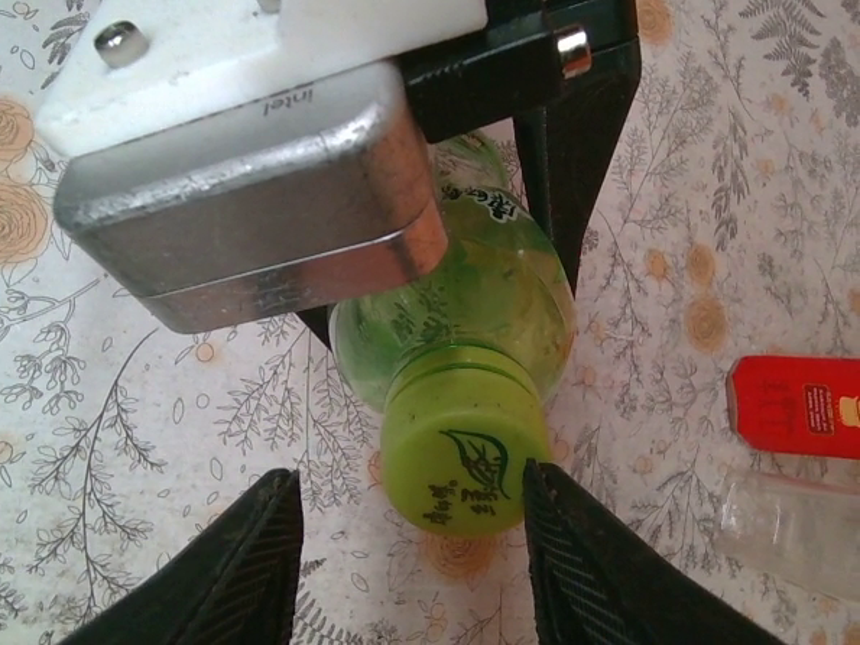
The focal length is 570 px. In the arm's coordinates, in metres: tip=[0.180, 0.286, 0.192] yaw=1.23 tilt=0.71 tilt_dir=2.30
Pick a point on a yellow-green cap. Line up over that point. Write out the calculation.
Yellow-green cap: at (463, 428)
Spot straight below the gripper: (411, 491)
Error right in the picture ≈ 0.004 m
Error up in the picture ≈ 0.011 m
Picture right, in the arm's axes = (cos(yaw), sin(yaw)) = (cos(1.23), sin(1.23)) = (0.334, 0.942)
Picture up, in the arm's axes = (-sin(yaw), cos(yaw)) = (-0.942, 0.334)
Move = error right * picture right + error up * picture up = 0.004 * (0.334, 0.942) + 0.011 * (-0.942, 0.334) = (-0.009, 0.007) m
Target = tip + move = (0.180, 0.286) + (-0.009, 0.007) = (0.171, 0.293) m
Length of the move = sqrt((-0.009)^2 + 0.007^2) = 0.011 m
Lined up before moving (within 0.02 m)? 0.011 < 0.02, so yes
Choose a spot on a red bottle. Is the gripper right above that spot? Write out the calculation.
Red bottle: at (791, 402)
Spot straight below the gripper: (411, 491)
Error right in the picture ≈ 0.305 m
Error up in the picture ≈ 0.002 m
Picture right, in the arm's axes = (cos(yaw), sin(yaw)) = (cos(1.23), sin(1.23)) = (0.334, 0.942)
Picture up, in the arm's axes = (-sin(yaw), cos(yaw)) = (-0.942, 0.334)
Move = error right * picture right + error up * picture up = 0.305 * (0.334, 0.942) + 0.002 * (-0.942, 0.334) = (0.100, 0.288) m
Target = tip + move = (0.180, 0.286) + (0.100, 0.288) = (0.280, 0.574) m
Length of the move = sqrt(0.100^2 + 0.288^2) = 0.305 m
Lined up (within 0.02 m)? 0.305 >= 0.02, so no
